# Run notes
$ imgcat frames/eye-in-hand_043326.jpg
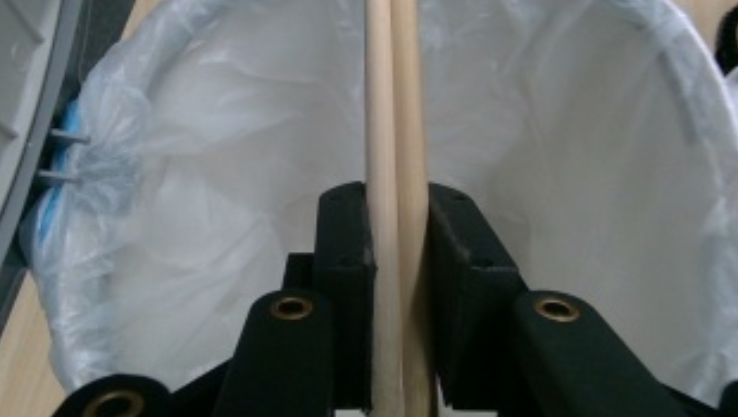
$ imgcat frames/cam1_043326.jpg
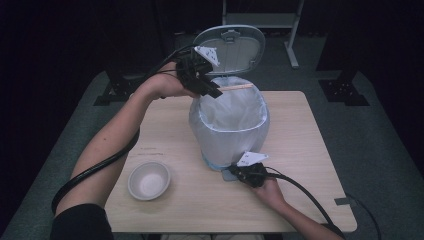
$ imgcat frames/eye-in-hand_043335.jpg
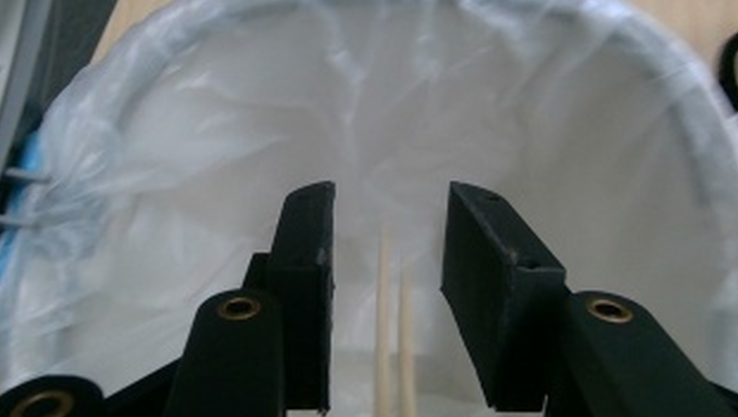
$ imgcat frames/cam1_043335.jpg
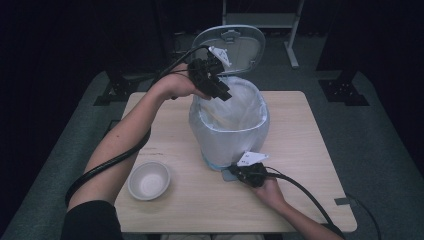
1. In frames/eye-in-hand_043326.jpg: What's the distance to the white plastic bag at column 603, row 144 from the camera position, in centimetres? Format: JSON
{"result_cm": 22.1}
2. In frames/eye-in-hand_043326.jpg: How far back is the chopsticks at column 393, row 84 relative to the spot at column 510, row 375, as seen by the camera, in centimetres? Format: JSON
{"result_cm": 3.2}
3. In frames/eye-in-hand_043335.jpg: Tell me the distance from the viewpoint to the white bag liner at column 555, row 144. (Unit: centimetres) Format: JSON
{"result_cm": 23.1}
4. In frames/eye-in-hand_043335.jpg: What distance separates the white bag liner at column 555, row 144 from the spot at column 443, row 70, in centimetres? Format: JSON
{"result_cm": 6.5}
